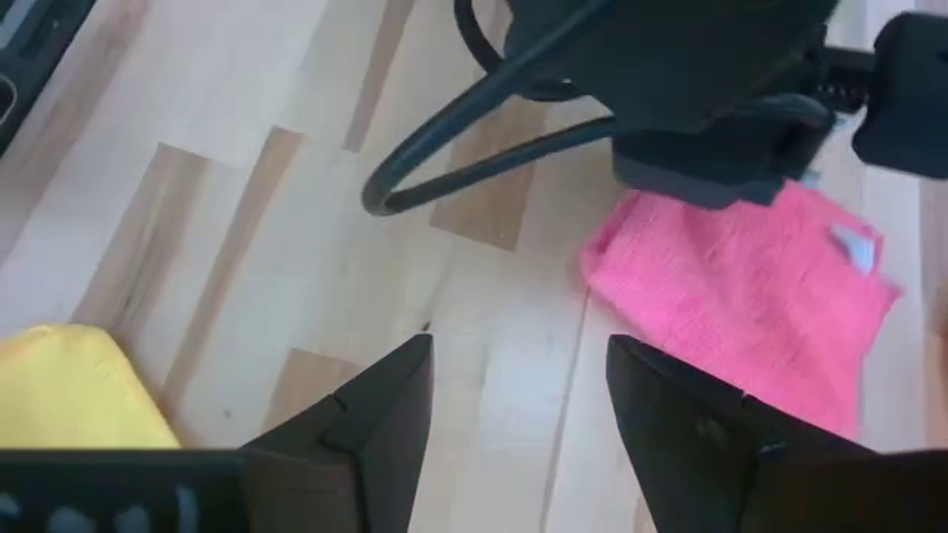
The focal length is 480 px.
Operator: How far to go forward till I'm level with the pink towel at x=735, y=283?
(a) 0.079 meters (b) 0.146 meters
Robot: (b) 0.146 meters
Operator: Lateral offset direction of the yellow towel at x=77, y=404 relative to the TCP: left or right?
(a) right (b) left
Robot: (b) left
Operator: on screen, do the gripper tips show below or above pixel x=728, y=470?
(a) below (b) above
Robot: (b) above
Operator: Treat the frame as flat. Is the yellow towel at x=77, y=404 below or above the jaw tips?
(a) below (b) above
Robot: (a) below
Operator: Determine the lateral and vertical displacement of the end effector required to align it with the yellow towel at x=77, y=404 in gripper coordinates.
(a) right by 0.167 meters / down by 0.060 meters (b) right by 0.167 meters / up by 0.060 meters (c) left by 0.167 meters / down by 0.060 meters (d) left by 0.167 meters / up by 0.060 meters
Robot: (c) left by 0.167 meters / down by 0.060 meters
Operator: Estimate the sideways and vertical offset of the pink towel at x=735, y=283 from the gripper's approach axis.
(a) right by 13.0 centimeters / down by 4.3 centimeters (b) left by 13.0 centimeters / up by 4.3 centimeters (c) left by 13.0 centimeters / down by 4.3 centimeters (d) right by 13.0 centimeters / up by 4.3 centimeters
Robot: (a) right by 13.0 centimeters / down by 4.3 centimeters
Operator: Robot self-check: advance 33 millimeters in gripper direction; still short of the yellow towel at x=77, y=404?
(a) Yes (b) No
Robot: (a) Yes
